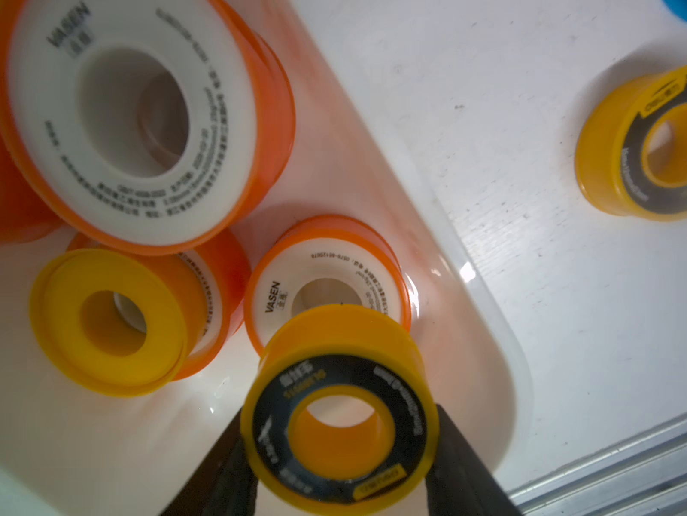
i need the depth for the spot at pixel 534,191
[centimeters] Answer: 12.9 centimeters
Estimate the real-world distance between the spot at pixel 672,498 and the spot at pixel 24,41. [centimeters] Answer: 36.2 centimeters
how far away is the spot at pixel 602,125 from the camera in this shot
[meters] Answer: 0.112 meters
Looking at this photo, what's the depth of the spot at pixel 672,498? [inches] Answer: 7.0 inches
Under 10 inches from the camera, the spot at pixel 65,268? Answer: Yes
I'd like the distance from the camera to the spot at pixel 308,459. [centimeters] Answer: 8.2 centimeters
